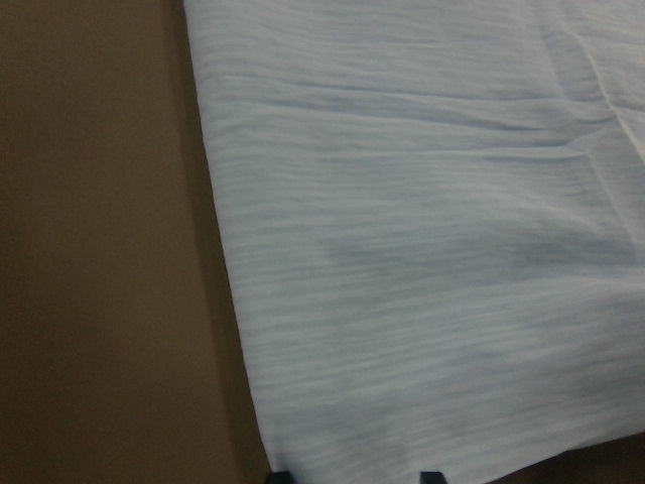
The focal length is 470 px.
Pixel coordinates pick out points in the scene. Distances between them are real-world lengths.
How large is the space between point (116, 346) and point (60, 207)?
5.4 cm

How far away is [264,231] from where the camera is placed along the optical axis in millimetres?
171

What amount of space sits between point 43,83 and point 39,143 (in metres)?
0.025

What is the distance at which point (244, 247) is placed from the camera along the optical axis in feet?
0.553

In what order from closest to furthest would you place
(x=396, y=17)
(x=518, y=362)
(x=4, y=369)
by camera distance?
(x=4, y=369) → (x=518, y=362) → (x=396, y=17)

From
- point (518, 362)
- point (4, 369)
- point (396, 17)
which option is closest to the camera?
point (4, 369)

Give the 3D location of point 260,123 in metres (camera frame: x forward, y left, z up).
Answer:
(0.182, 0.024, 0.047)

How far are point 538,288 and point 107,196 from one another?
0.172m

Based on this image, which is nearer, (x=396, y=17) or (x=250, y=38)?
(x=250, y=38)

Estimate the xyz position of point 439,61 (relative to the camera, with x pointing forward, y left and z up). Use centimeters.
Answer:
(21.5, -5.4, 8.4)

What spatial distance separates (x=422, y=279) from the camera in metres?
0.181

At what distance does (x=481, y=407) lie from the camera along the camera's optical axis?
6.82 inches

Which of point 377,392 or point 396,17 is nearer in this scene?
point 377,392

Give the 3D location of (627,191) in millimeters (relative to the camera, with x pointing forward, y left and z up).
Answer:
(218, -142, 25)

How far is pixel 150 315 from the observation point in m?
0.164

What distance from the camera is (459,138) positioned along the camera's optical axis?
0.205m

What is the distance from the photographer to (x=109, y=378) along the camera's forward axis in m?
0.157

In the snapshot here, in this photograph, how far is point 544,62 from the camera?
0.749 ft

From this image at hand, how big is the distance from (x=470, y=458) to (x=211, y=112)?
0.160 meters

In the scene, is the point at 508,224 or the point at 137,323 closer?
the point at 137,323

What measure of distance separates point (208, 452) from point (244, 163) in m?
0.102

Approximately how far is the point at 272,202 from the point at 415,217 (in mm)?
57

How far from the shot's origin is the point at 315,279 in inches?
6.67
